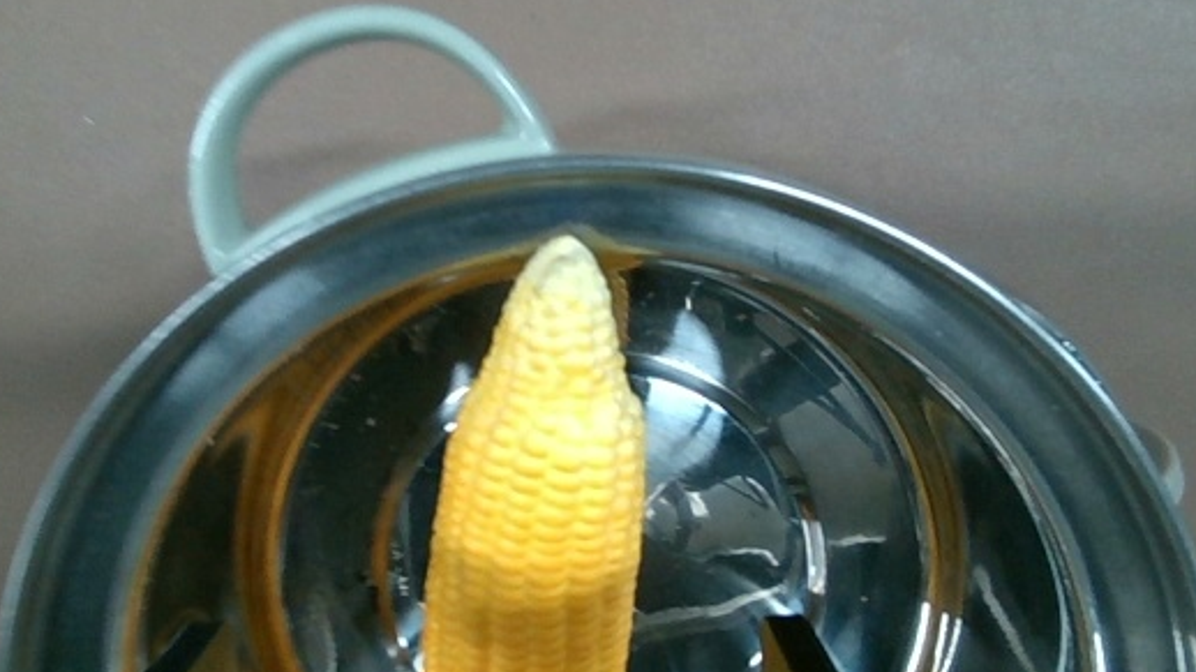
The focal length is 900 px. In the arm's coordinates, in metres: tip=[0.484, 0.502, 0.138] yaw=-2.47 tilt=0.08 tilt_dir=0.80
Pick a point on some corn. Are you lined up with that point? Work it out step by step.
Corn: at (534, 532)
Going straight down, the gripper lands at: (506, 618)
Offset right in the image ≈ 0.006 m
Offset up in the image ≈ 0.018 m
Image right, in the arm's axes = (cos(yaw), sin(yaw)) = (cos(-2.47), sin(-2.47)) = (-0.783, -0.622)
Image up, in the arm's axes = (-sin(yaw), cos(yaw)) = (0.622, -0.783)
Move = offset right × image right + offset up × image up = 0.006 × (-0.783, -0.622) + 0.018 × (0.622, -0.783) = (0.006, -0.018) m
New position = tip + move = (0.484, 0.502) + (0.006, -0.018) = (0.490, 0.484) m
Distance to move = √(0.006² + (-0.018)²) = 0.019 m
Lined up (within 0.02 m)? 0.019 < 0.02, so yes
